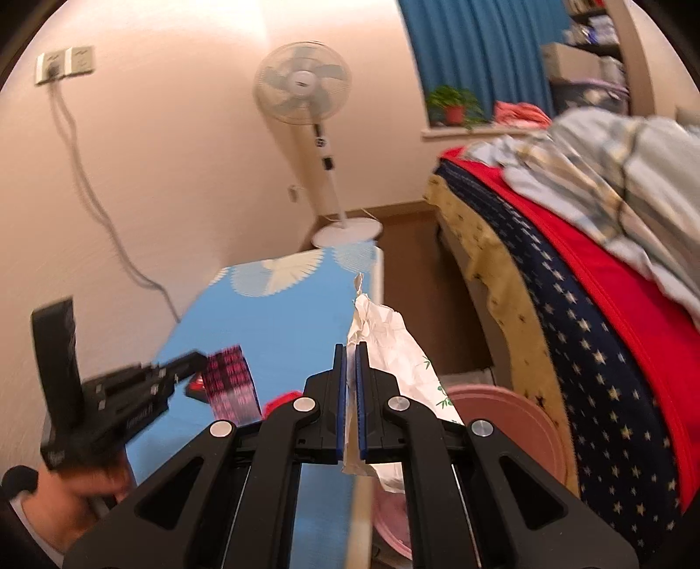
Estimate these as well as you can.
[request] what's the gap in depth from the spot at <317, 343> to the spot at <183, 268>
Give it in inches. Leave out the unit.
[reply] 6.8
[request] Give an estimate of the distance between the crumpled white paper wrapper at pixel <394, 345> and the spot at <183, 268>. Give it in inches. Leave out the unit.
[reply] 25.1
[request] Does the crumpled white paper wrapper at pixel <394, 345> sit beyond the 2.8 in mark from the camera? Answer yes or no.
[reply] Yes.
